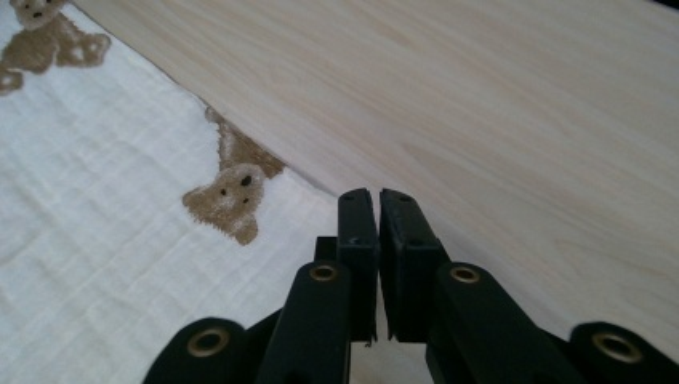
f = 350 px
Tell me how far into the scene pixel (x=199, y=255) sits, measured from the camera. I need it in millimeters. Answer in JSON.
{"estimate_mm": 141}
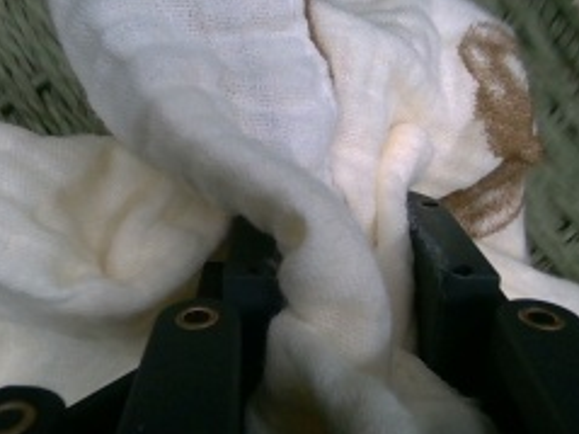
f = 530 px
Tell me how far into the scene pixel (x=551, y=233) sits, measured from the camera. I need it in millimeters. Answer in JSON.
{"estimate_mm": 133}
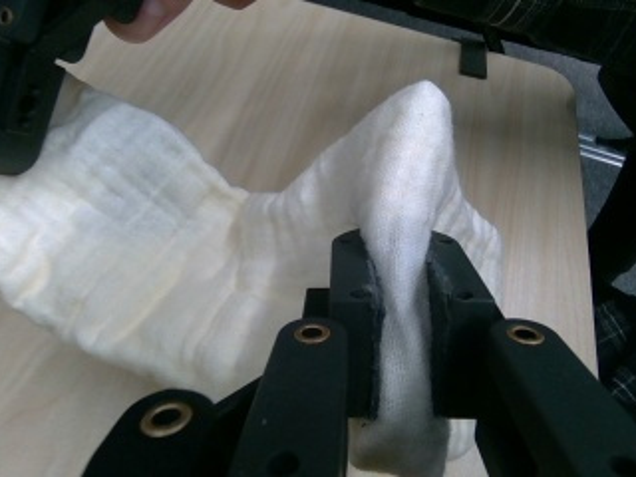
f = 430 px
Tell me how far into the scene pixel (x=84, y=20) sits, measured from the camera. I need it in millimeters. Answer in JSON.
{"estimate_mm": 126}
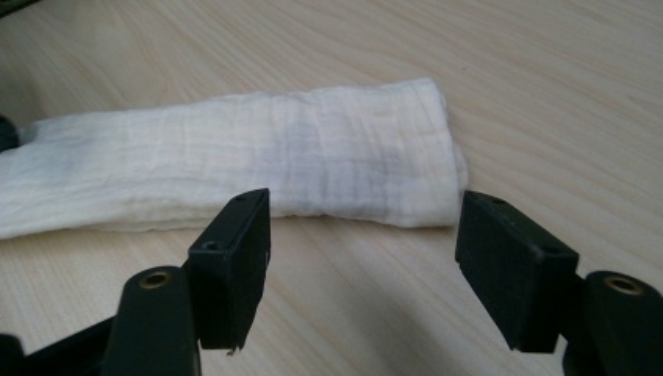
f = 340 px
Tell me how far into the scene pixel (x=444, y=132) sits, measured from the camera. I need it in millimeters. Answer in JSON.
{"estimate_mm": 178}
